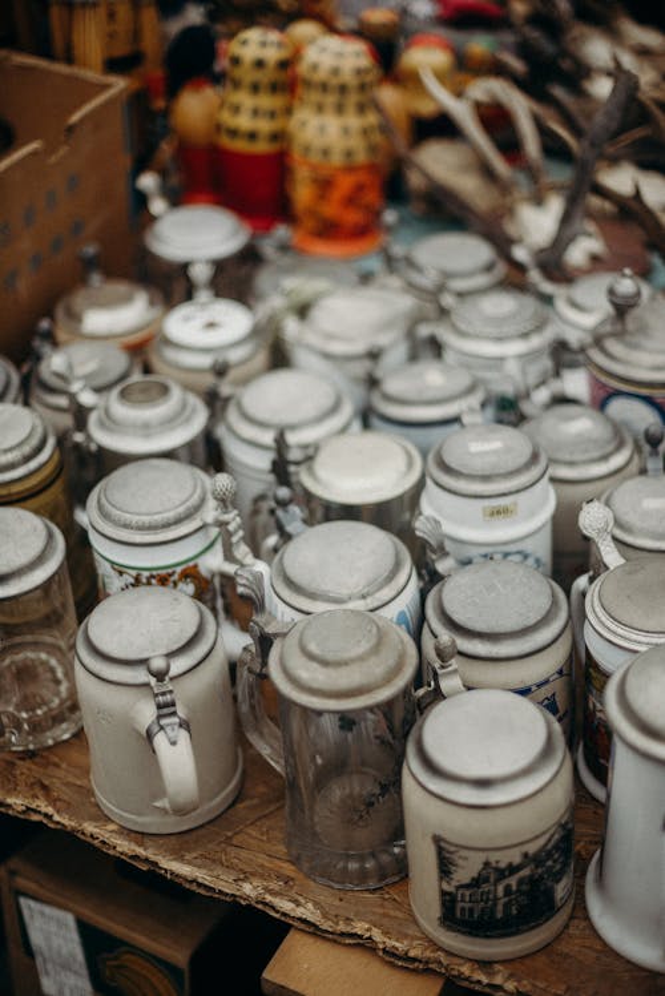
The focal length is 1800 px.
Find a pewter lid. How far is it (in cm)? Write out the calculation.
Position in the image: (486, 747)
Endpoints: (406, 751), (564, 744)
Size in the image = sqrt((564 - 406)^2 + (751 - 744)^2) = 158 px
True size ≈ 9.2 cm
Distance = focal length * true size / size in the image = 1800 * 9.2 / 158 = 104.8 cm
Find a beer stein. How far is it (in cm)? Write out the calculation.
Position in the image: (335, 737)
Endpoints: (317, 615), (357, 886)
Size in the image = sqrt((357 - 317)^2 + (886 - 615)^2) = 274 px
True size ≈ 17.2 cm
Distance = focal length * true size / size in the image = 1800 * 17.2 / 274 = 113.0 cm
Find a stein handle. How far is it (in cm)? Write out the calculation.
Position in the image: (170, 742)
Endpoints: (154, 657), (185, 813)
Size in the image = sqrt((185 - 154)^2 + (813 - 657)^2) = 159 px
True size ≈ 9.7 cm
Distance = focal length * true size / size in the image = 1800 * 9.7 / 159 = 109.8 cm
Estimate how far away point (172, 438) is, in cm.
133.7
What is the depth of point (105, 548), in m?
1.25
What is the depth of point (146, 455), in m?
1.33
